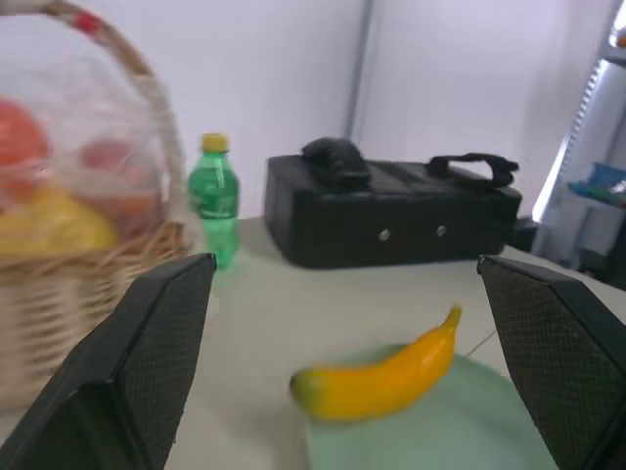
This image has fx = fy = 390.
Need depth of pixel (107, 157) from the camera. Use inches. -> Maybe 10.6 in.
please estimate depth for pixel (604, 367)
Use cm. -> It's 6.0 cm away.
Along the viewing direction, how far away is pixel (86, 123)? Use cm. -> It's about 26.0 cm away.
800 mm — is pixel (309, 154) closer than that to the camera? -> Yes
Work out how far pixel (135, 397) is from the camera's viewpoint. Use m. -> Roughly 0.061 m from the viewpoint.
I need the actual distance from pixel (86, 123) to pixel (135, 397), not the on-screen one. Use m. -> Just about 0.258 m.
